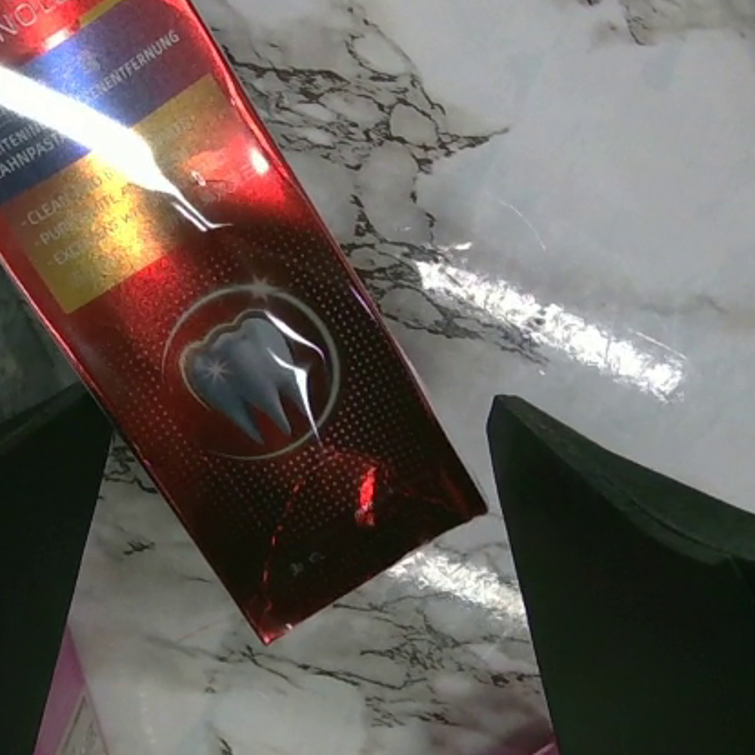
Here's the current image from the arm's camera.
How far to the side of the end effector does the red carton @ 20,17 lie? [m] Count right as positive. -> -0.047
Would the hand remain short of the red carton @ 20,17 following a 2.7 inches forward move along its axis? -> No.
